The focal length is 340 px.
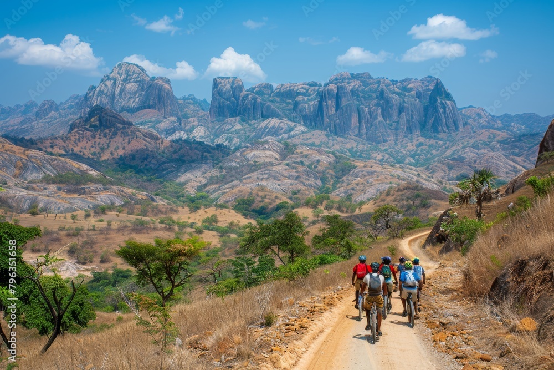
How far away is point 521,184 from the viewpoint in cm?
3903

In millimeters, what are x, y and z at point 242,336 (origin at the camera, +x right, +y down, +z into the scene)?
(-716, 3192, 7078)

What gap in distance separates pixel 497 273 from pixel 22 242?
1904 centimetres

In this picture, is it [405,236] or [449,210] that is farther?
[405,236]

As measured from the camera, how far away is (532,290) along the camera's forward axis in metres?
7.25

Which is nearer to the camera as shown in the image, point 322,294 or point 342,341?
point 342,341

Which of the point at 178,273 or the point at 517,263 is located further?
the point at 178,273

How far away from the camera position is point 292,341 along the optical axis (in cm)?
742

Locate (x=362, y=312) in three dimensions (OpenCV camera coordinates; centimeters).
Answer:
(266, 396, 1046)

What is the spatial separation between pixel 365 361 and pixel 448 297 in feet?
21.1

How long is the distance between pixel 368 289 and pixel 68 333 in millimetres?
23746

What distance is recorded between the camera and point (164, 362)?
582 centimetres

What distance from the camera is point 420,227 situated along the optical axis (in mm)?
59281

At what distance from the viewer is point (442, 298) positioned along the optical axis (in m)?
11.7

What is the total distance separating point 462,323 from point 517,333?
2127 millimetres

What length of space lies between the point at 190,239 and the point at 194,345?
14.4 metres

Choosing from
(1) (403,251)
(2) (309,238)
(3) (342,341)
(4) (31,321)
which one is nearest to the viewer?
(3) (342,341)

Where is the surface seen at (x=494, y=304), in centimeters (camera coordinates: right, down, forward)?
(561, 307, 868)

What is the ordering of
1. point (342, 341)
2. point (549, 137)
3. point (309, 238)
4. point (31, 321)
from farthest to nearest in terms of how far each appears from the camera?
point (309, 238) → point (549, 137) → point (31, 321) → point (342, 341)

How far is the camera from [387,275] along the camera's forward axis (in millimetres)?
10508

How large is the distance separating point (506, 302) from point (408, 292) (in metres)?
2.46

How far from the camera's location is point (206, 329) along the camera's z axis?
8453 millimetres

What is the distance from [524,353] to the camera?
604cm
